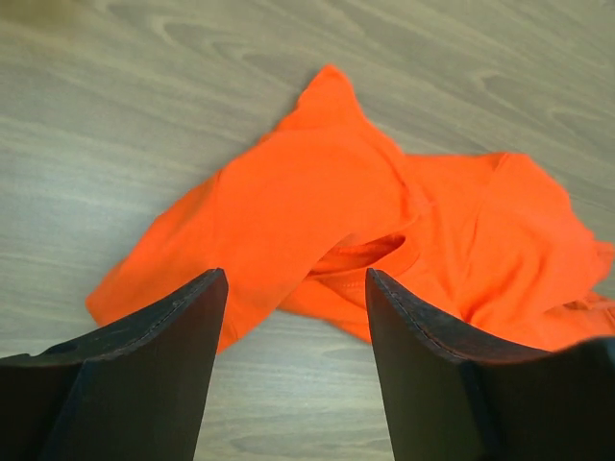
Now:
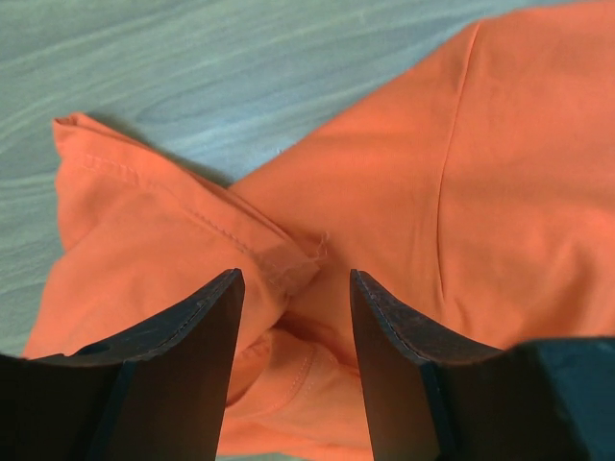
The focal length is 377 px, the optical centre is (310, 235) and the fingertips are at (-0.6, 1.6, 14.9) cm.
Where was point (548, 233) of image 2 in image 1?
[511, 241]
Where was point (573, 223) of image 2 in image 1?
[520, 241]
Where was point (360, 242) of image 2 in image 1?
[446, 210]
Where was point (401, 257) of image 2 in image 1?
[459, 226]
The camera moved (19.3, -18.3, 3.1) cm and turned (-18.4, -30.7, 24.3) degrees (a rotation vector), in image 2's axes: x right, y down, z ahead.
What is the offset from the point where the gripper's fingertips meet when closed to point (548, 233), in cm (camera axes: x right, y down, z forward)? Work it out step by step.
In image 1: (511, 241)
Lens distortion: small
Corrected for the turn = (511, 241) rotated by (18.4, 30.7, -24.3) degrees = (918, -160)
Disparity in y = -160 - 233 = -393 px
Pixels from centre = -160 - 235 = -395 px
Depth = (focal length * move down - pixels from centre * move ahead) / disparity = (377 * (-18.3) - (-395) * 3.1) / (-393) = (-6899.1 - (-1224.5)) / (-393) = -5674.6 / (-393) = 14.4 cm
Right of the camera = (x - centre x) * depth / focal length = (548 - 310) * 14.4 / 377 = 9.1 cm
Down from the camera = (y - centre y) * depth / focal length = (233 - 235) * 14.4 / 377 = -0.1 cm
From the fingertips = (right, down, depth) - fingertips = (9.1, -0.1, 14.4) - (-0.6, 1.6, 14.9) = (9.7, -1.7, -0.5) cm
Between the fingers? no
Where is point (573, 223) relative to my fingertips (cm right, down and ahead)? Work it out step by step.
In image 1: (520, 241)
Lens distortion: small
Corrected for the turn = (520, 241) rotated by (18.4, 30.7, -24.3) degrees = (947, -175)
Disparity in y = -175 - 223 = -398 px
Pixels from centre = -175 - 235 = -410 px
Depth = (focal length * move down - pixels from centre * move ahead) / disparity = (377 * (-18.3) - (-410) * 3.1) / (-398) = (-6899.1 - (-1271)) / (-398) = -5628.1 / (-398) = 14.1 cm
Right of the camera ≈ 10.0 cm
Down from the camera ≈ -0.5 cm
From the fingertips = (right, down, depth) - fingertips = (10.0, -0.5, 14.1) - (-0.6, 1.6, 14.9) = (10.6, -2.1, -0.8) cm
Between the fingers? no
